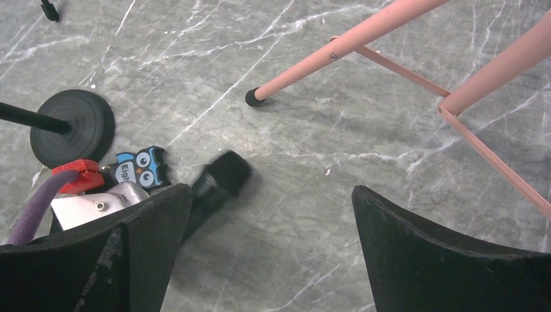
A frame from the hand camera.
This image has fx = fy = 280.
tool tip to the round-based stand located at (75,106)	33.8 cm.
